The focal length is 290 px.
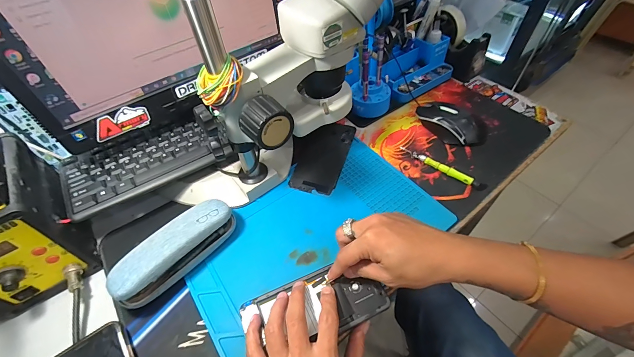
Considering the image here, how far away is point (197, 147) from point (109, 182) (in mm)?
124

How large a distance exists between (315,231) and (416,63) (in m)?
0.425

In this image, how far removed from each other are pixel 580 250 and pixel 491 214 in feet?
1.079

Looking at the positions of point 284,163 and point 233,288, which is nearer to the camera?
point 233,288

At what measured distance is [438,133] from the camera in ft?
1.644

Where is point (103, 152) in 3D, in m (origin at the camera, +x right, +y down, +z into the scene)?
(-0.318, -0.039, 0.433)

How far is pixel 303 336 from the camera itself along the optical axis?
0.951 ft

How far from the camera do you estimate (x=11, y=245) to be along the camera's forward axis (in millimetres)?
306

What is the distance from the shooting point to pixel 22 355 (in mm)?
326

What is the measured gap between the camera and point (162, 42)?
0.372 m

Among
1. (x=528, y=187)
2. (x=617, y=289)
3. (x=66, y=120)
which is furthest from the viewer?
(x=528, y=187)

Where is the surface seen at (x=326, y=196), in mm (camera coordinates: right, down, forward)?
(15, 28, 441)

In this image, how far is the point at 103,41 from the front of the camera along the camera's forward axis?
0.337 meters

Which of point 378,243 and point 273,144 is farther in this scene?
point 273,144

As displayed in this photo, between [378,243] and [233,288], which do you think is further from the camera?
[233,288]

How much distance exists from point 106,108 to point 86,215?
0.140m

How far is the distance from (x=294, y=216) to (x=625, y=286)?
349 millimetres

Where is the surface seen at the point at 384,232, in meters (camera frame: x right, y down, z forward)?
(0.068, 0.054, 0.294)

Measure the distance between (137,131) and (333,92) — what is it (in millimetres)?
314

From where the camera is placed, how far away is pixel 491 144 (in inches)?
19.33

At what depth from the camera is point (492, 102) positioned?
22.04 inches

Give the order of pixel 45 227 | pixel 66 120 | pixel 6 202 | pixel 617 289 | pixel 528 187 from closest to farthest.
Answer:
pixel 617 289 < pixel 6 202 < pixel 45 227 < pixel 66 120 < pixel 528 187

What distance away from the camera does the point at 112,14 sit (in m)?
0.327
